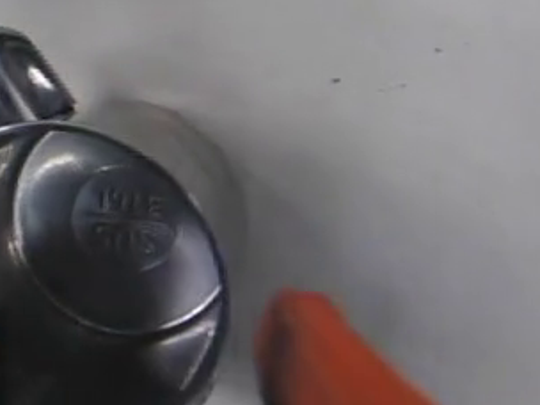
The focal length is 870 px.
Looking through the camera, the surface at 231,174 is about 273 mm away.
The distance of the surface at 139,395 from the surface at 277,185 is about 76 mm.
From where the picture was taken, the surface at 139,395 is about 238 mm away.
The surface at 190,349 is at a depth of 251 mm.
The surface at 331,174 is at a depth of 271 mm.
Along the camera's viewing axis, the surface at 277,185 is 273 mm out.
